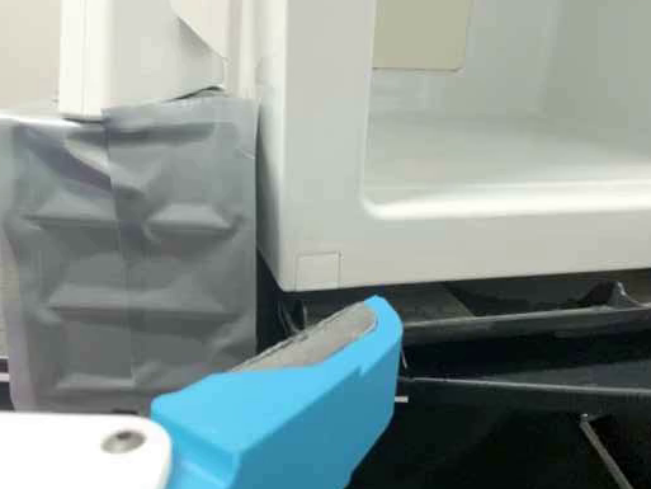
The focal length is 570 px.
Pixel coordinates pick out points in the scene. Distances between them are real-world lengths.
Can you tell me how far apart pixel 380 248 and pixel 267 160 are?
0.194ft

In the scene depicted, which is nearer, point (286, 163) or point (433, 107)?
point (286, 163)

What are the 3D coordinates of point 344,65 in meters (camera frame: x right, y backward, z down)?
(0.007, -0.209, -0.065)

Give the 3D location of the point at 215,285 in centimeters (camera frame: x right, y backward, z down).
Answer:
(-4.2, -21.5, 1.5)

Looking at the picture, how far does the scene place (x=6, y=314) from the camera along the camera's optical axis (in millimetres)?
209

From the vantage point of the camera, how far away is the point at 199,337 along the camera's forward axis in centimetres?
22.3

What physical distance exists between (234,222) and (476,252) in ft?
0.36

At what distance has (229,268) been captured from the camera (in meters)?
0.21

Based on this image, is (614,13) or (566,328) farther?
(614,13)

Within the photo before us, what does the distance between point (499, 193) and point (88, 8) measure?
185 mm

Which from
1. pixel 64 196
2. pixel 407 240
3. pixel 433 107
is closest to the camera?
pixel 64 196

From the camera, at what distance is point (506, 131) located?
1.491ft

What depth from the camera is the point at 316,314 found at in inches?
9.53

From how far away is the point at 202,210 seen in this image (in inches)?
7.93

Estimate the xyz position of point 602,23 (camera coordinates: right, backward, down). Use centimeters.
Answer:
(22.4, -47.4, -17.9)

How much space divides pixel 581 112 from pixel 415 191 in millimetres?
312

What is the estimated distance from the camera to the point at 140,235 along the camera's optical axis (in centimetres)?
20.3

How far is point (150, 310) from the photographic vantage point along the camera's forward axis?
216 mm

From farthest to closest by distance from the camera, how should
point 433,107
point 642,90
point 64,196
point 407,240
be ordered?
point 433,107
point 642,90
point 407,240
point 64,196

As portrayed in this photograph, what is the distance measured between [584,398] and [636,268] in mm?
73

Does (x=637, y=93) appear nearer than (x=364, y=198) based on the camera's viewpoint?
No

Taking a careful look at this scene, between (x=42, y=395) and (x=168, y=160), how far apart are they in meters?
0.11

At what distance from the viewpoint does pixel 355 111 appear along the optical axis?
0.22 meters
